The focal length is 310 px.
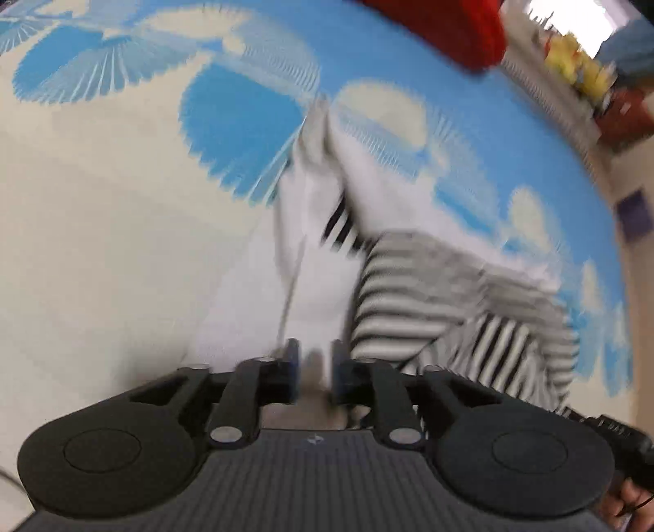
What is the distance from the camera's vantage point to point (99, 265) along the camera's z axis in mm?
179

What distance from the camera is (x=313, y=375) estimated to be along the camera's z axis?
0.196m

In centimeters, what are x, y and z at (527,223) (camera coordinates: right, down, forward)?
(34.6, -8.2, 41.7)

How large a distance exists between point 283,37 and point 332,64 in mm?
84

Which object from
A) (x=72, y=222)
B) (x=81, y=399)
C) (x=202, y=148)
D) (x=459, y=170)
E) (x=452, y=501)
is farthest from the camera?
(x=459, y=170)

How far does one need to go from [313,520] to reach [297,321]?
0.180 metres

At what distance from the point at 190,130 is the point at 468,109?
19.44 inches

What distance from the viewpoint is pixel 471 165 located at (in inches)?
15.55

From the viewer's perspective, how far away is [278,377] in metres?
0.099

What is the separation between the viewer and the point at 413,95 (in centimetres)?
39.9

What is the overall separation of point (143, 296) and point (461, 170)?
1.325ft

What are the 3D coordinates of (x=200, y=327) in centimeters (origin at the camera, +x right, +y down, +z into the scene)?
(-8.2, 3.8, 19.6)

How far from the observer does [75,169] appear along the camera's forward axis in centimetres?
18.7

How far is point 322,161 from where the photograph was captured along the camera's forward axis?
24.8 cm

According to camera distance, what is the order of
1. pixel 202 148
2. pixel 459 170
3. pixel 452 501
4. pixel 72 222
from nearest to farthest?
pixel 452 501
pixel 72 222
pixel 202 148
pixel 459 170

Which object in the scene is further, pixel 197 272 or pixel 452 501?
pixel 197 272

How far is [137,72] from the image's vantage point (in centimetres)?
23.5

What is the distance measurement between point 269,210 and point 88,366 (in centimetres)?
18.6

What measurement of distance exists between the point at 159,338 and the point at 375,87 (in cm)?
39.8

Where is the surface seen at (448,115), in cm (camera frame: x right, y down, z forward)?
(21.1, -25.9, 42.1)

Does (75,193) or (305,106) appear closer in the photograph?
(75,193)

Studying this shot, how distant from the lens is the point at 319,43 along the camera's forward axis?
359 mm

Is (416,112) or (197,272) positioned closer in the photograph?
(197,272)
